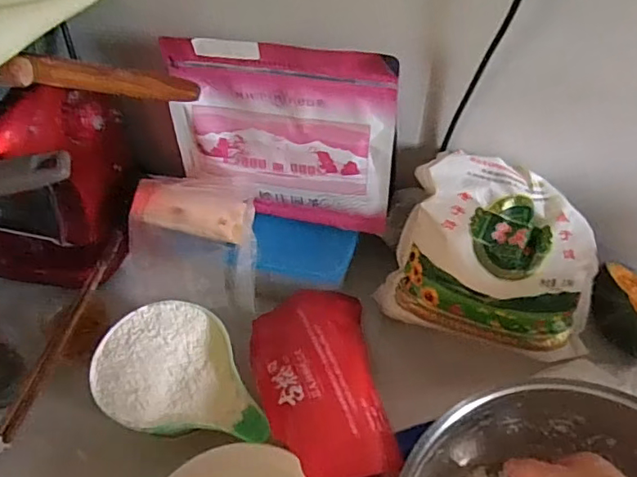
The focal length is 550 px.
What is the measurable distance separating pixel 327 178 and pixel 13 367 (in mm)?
379

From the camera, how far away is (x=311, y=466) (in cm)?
42.8

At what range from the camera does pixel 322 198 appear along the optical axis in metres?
0.609

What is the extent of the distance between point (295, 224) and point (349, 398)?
22.5 centimetres

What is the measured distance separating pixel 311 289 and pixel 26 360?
1.017 ft

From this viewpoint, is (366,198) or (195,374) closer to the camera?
(195,374)

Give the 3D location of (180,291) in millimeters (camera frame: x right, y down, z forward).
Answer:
(-147, 57, 582)

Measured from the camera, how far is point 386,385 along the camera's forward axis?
67.8 cm

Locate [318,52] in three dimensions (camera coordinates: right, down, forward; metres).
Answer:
(0.000, -0.179, 0.525)

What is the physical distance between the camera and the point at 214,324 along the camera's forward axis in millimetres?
553

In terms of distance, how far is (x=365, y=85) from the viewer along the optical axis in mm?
527

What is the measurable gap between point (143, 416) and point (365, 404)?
7.95 inches

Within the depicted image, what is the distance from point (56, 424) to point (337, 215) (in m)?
0.357

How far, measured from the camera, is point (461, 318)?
0.562 m

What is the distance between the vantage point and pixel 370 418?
1.549ft

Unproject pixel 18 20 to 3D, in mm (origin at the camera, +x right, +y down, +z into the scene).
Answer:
(-255, -186, 468)

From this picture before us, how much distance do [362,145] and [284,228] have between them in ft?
0.437

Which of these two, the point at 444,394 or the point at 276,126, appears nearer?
the point at 276,126

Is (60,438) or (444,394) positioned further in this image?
(444,394)

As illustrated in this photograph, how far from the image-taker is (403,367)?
681 mm

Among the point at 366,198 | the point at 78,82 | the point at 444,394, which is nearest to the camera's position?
the point at 78,82

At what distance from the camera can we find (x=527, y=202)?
1.789 feet

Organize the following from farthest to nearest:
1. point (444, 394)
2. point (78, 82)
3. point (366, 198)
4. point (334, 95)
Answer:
point (444, 394) > point (366, 198) > point (334, 95) > point (78, 82)
